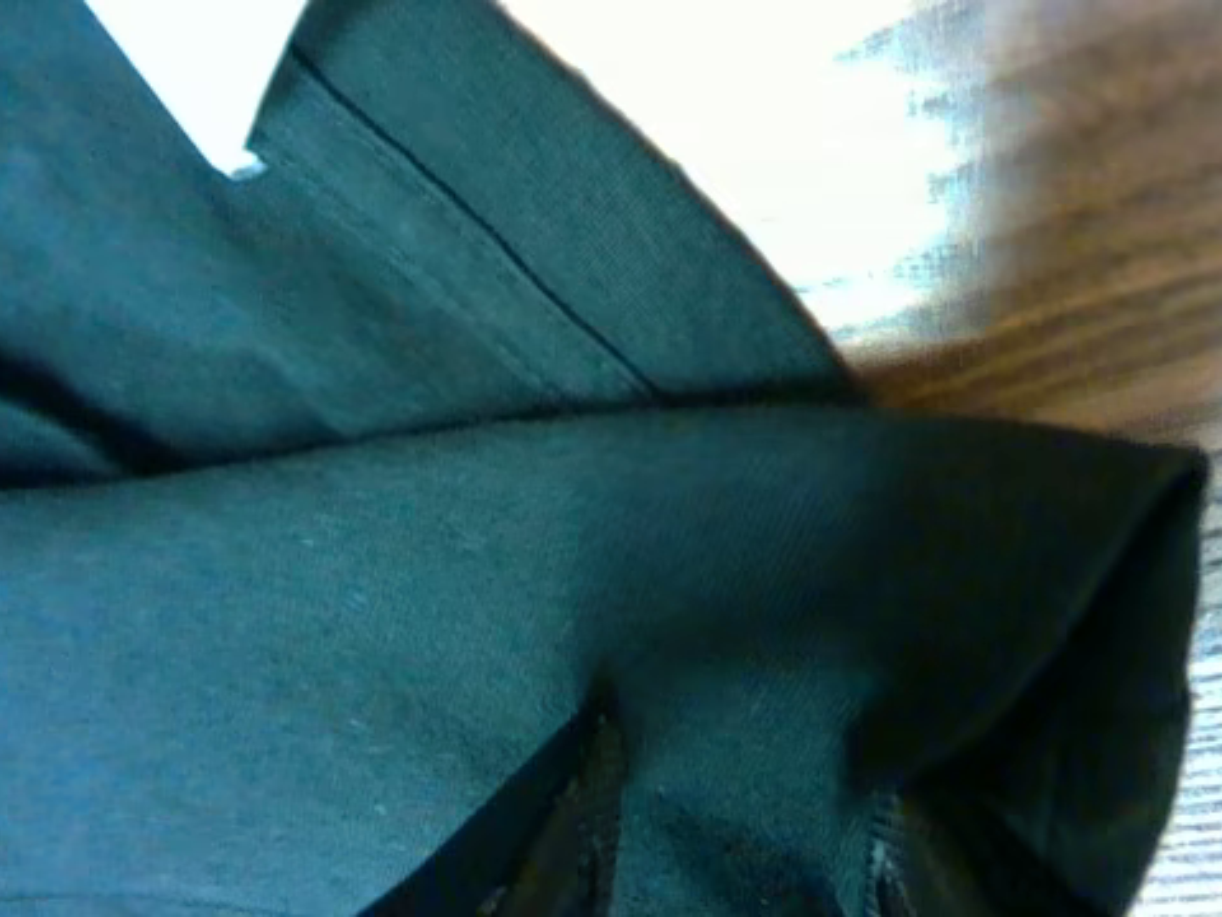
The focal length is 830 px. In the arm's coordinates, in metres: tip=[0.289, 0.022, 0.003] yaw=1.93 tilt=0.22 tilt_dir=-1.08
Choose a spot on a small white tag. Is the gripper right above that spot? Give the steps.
Small white tag: pixel (207, 47)
Going straight down, the gripper lands at: (734, 749)
Error right in the picture ≈ -0.058 m
Error up in the picture ≈ 0.074 m
Picture right, in the arm's axes = (cos(yaw), sin(yaw)) = (cos(1.93), sin(1.93)) = (-0.352, 0.936)
Picture up, in the arm's axes = (-sin(yaw), cos(yaw)) = (-0.936, -0.352)
Move = error right × picture right + error up × picture up = -0.058 × (-0.352, 0.936) + 0.074 × (-0.936, -0.352) = (-0.049, -0.080) m
New position = tip + move = (0.289, 0.022) + (-0.049, -0.080) = (0.240, -0.058) m
Length of the move = √((-0.049)² + (-0.080)²) = 0.094 m
Lined up (within 0.02 m)? 0.094 ≥ 0.02, so no
